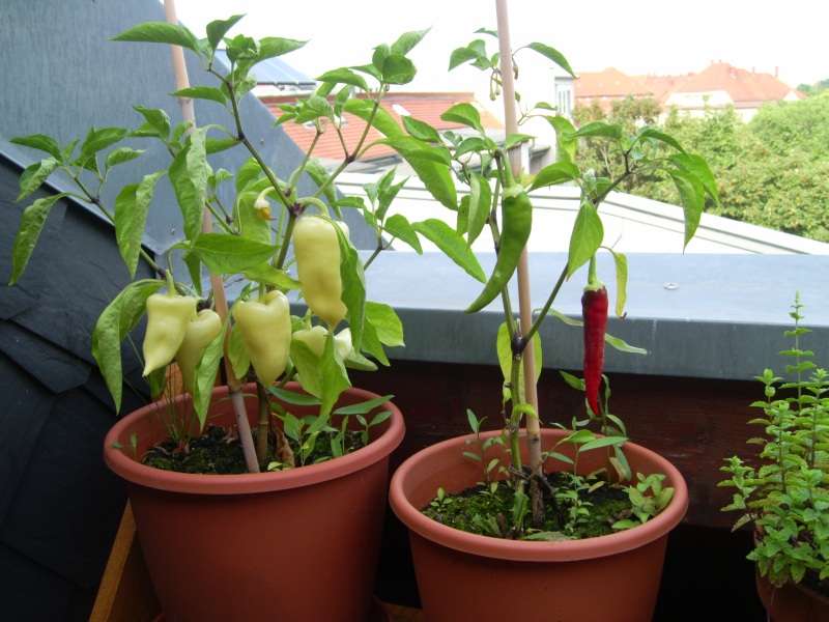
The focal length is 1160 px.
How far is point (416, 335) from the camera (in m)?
1.390
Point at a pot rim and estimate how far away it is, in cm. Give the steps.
Position in the image: (247, 478)
Edges: (108, 463), (396, 447)
Size in the image = √((396 - 108)² + (463 - 447)²) = 288 px
Real size ≈ 29.4 cm
Distance from the camera = focal length · real size / size in the image = 1160 · 29.4 / 288 = 118.4 cm
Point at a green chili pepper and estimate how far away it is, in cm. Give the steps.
Position in the image: (508, 239)
Edges: (479, 310), (522, 186)
Size in the image = √((522 - 479)² + (310 - 186)²) = 131 px
Real size ≈ 11.6 cm
Distance from the camera = focal length · real size / size in the image = 1160 · 11.6 / 131 = 102.7 cm
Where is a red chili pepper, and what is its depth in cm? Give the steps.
Position in the image: (594, 340)
Edges: (593, 412), (596, 282)
Size in the image = √((596 - 593)² + (412 - 282)²) = 130 px
Real size ≈ 12.3 cm
Distance from the camera = focal length · real size / size in the image = 1160 · 12.3 / 130 = 109.8 cm
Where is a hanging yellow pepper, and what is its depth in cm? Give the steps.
Position in the image: (320, 266)
Edges: (311, 215), (331, 328)
Size in the image = √((331 - 311)² + (328 - 215)²) = 115 px
Real size ≈ 10.5 cm
Distance from the camera = focal length · real size / size in the image = 1160 · 10.5 / 115 = 105.9 cm
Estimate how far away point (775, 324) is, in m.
1.210
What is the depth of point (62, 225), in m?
1.416
